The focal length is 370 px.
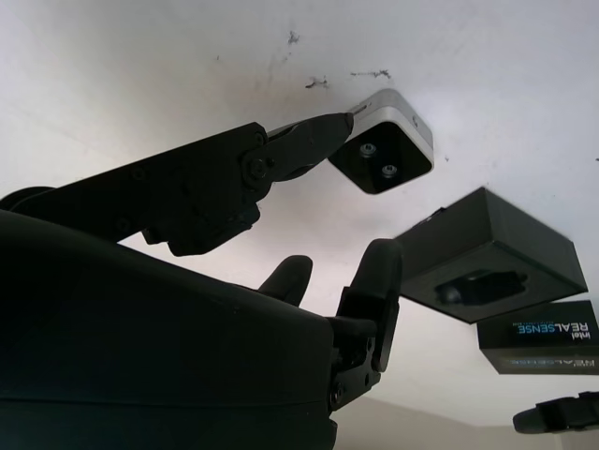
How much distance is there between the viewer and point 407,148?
171 mm

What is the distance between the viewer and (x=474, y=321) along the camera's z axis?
0.910 ft

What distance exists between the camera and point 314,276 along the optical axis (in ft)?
1.122

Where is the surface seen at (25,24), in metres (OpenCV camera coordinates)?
(-0.133, -0.095, 0.173)

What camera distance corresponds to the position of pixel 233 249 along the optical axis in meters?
0.322

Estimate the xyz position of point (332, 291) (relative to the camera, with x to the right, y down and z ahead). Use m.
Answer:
(0.025, 0.064, 0.362)

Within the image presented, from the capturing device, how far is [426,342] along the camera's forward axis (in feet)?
1.470

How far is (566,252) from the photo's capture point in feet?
0.755

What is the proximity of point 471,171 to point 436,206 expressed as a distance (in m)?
0.036

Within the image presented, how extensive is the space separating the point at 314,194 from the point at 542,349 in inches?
9.51

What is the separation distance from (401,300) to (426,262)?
139 mm

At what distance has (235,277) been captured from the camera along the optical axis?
0.373 m

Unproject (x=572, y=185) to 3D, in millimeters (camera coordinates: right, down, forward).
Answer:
(148, -23, 204)

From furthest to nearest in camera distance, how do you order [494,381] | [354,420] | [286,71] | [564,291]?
[354,420]
[494,381]
[564,291]
[286,71]

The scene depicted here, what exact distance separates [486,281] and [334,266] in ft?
0.418

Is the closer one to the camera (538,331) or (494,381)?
(538,331)

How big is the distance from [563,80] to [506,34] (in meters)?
0.036

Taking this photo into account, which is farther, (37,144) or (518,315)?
(518,315)

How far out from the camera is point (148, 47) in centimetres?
17.3

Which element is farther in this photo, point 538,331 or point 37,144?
point 538,331

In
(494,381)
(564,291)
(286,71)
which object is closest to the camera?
(286,71)

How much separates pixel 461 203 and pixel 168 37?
0.598ft

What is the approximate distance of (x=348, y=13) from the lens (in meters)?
0.148
